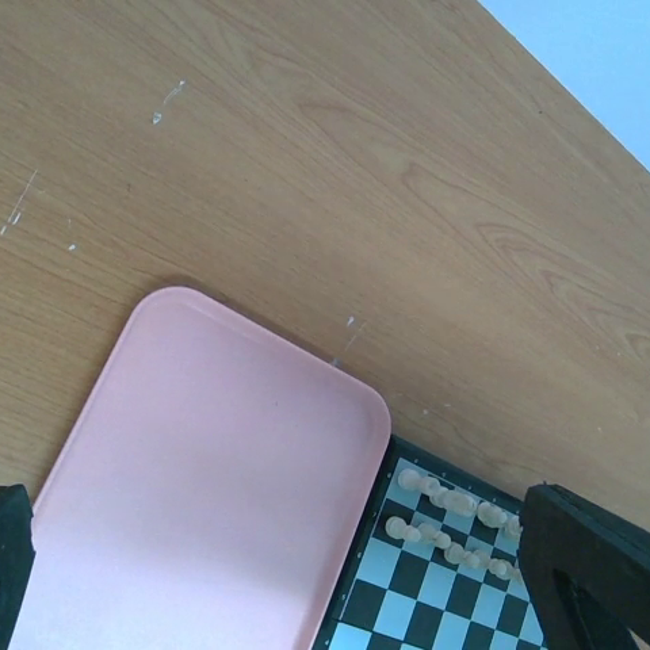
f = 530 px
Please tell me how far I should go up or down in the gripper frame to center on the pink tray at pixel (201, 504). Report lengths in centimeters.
down 18.8
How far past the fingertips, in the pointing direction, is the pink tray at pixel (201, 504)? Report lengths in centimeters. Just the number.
20.3
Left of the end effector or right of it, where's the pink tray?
left
